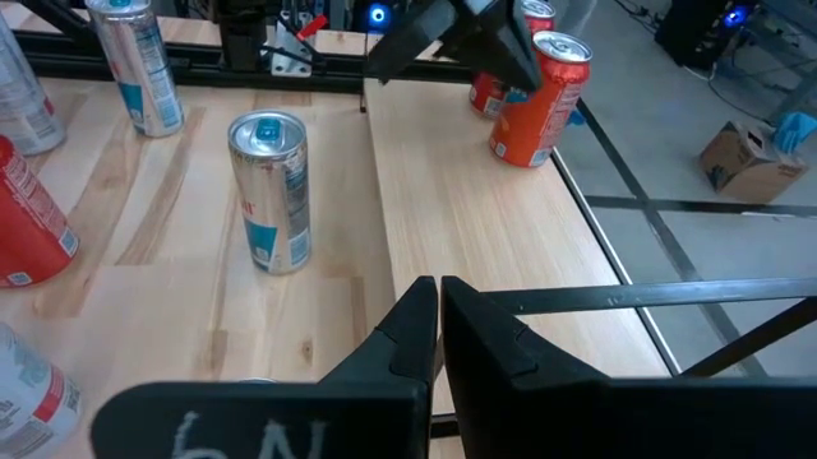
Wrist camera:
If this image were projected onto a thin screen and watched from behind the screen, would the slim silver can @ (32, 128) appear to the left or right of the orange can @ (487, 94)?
right

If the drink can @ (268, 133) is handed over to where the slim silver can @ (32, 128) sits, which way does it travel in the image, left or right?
left

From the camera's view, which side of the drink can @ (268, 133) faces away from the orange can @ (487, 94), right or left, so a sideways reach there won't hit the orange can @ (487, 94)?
left

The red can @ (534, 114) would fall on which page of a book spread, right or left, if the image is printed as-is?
right

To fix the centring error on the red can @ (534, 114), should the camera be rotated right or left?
right

